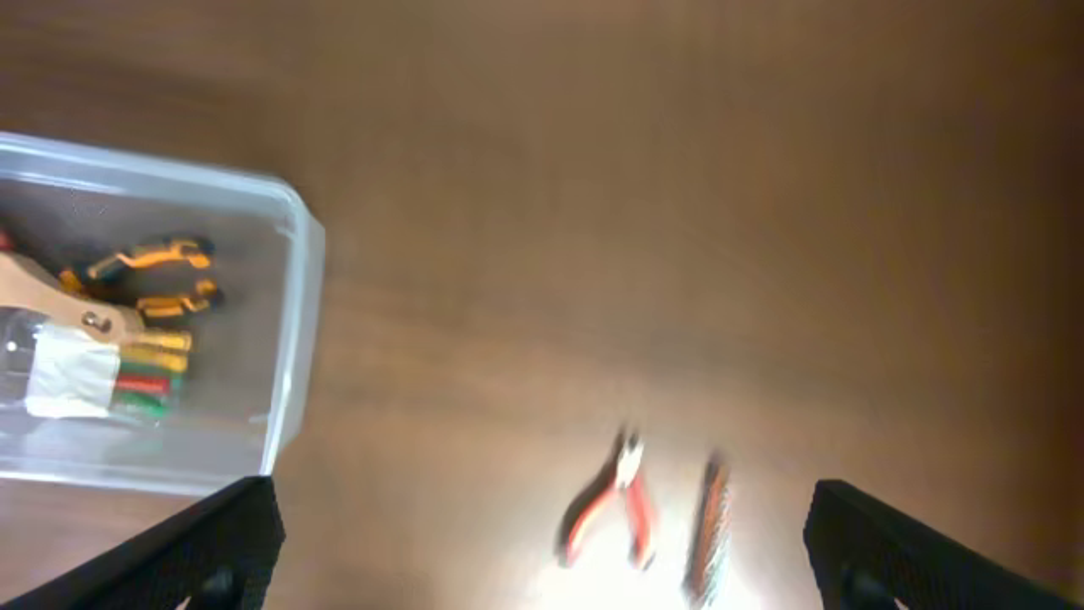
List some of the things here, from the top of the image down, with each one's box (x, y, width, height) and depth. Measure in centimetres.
clear plastic bin: [0, 132, 324, 363]; 40.7 cm
orange and black clamp: [83, 237, 130, 44]; 39.4 cm
wooden handle: [0, 252, 144, 92]; 36.7 cm
orange and black clamp: [136, 280, 88, 39]; 40.2 cm
red pliers: [561, 434, 96, 135]; 43.8 cm

